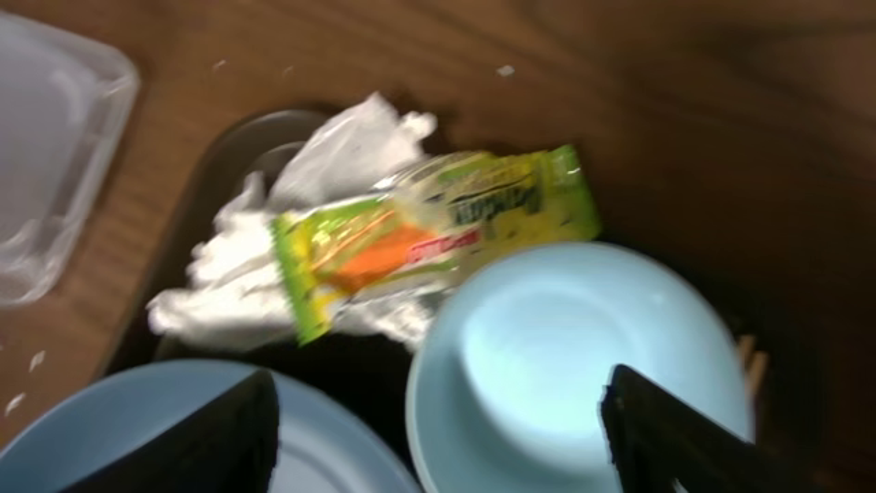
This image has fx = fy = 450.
depth to the light-blue bowl at pixel <572, 308> (cm): 19.4
the light-blue bowl at pixel <572, 308> left/right of gripper: right
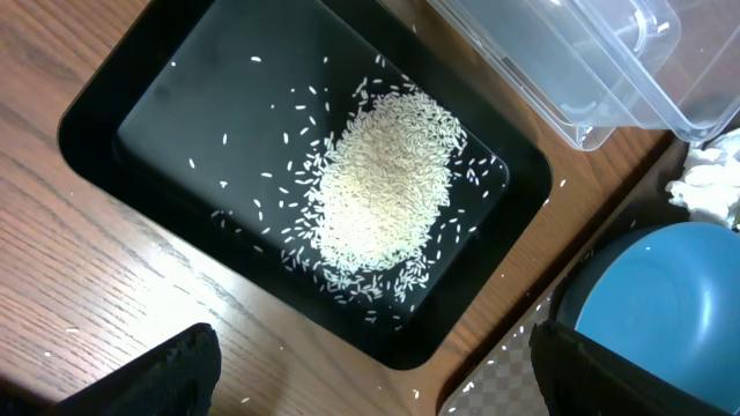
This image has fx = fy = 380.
depth to the large blue bowl at pixel <659, 313> (cm): 34.9
the large blue bowl at pixel <659, 313> left/right of gripper: right
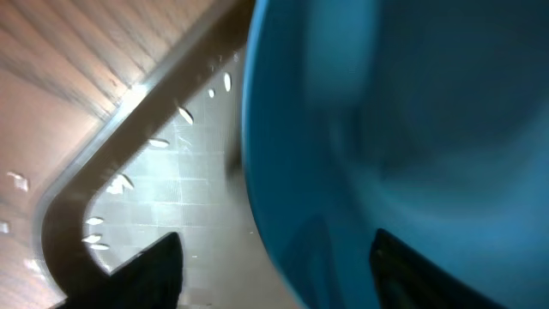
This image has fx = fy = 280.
depth to the large blue bowl at pixel <395, 117> (cm): 11.3
the large blue bowl at pixel <395, 117> left/right of gripper: right
